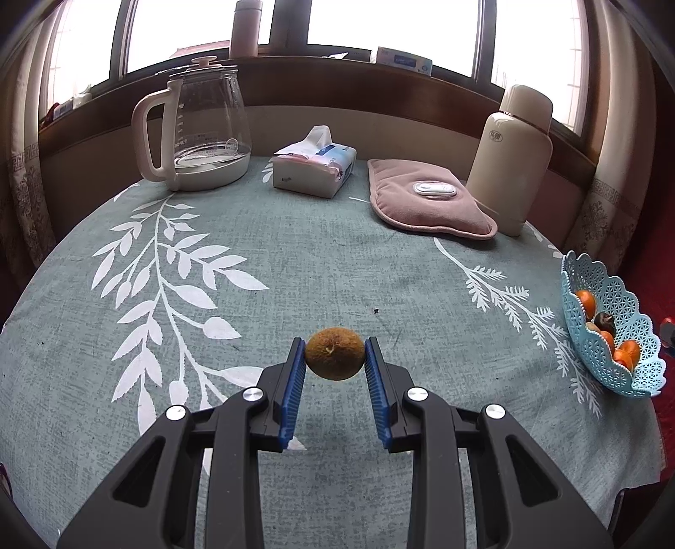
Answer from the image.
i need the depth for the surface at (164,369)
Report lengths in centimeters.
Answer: 13.2 cm
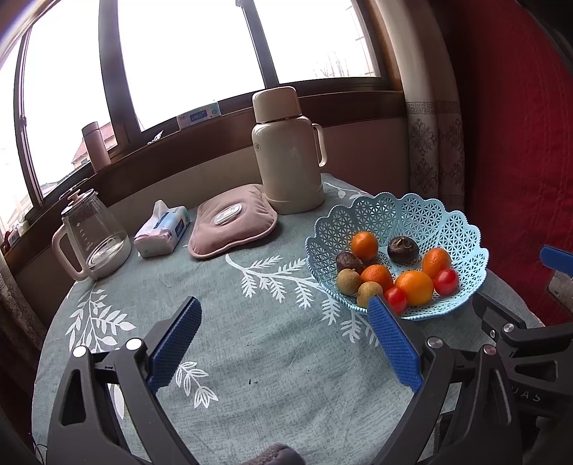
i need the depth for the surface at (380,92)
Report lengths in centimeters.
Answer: 64.4 cm
